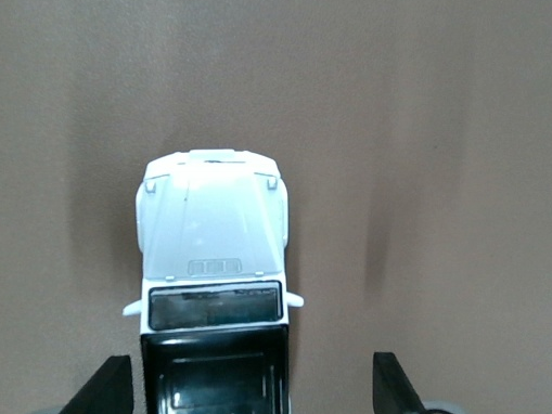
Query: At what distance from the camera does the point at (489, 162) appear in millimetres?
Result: 178
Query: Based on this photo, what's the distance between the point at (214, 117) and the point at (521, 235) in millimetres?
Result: 144
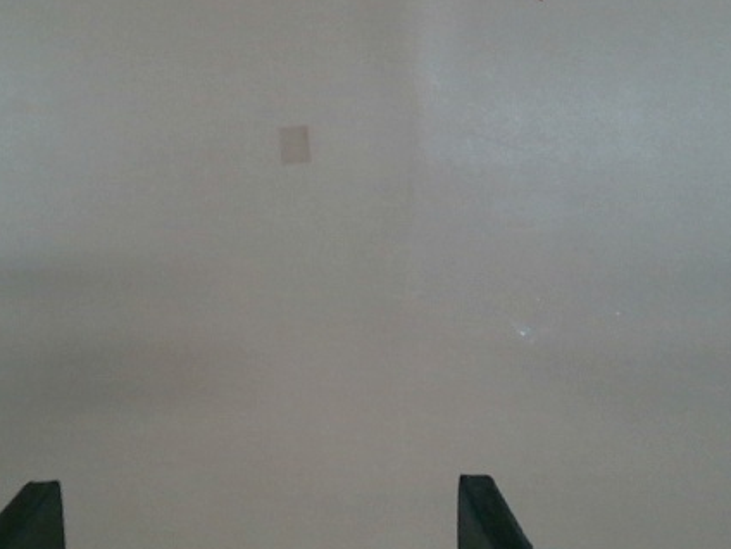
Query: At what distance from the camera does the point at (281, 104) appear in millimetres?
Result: 526
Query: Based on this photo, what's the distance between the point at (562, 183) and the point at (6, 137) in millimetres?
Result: 453
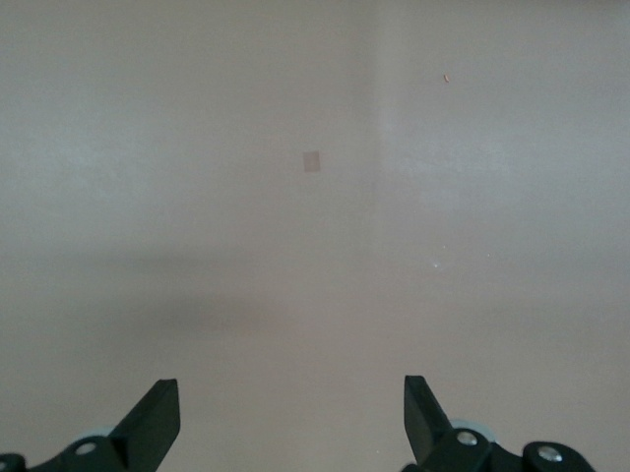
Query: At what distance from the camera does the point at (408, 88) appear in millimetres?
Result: 553
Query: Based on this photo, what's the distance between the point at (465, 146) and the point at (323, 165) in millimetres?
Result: 212
